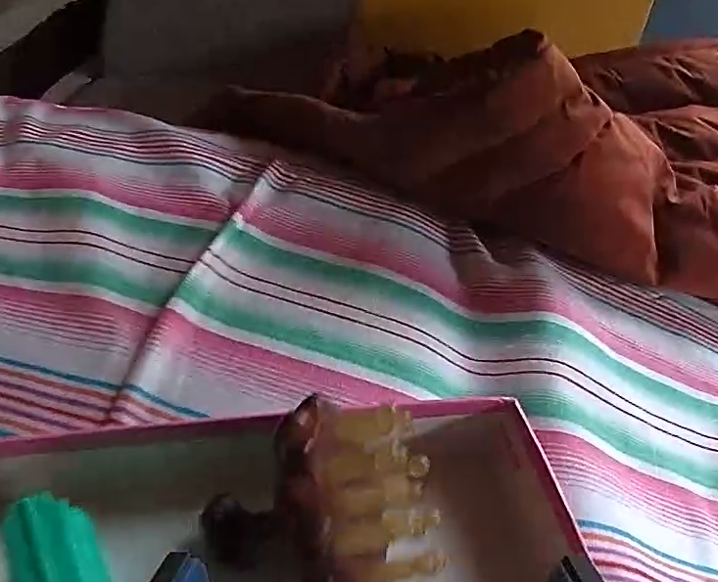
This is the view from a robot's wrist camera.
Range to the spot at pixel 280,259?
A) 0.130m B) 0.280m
B)
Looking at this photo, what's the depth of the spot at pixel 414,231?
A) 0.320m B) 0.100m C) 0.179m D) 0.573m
A)
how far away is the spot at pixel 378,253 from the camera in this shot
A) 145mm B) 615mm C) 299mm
C)
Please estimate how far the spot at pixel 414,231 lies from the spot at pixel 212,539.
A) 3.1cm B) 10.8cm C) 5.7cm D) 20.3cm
D)
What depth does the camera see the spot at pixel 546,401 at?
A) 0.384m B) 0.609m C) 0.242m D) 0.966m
C)
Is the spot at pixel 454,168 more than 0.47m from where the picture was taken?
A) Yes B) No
B)
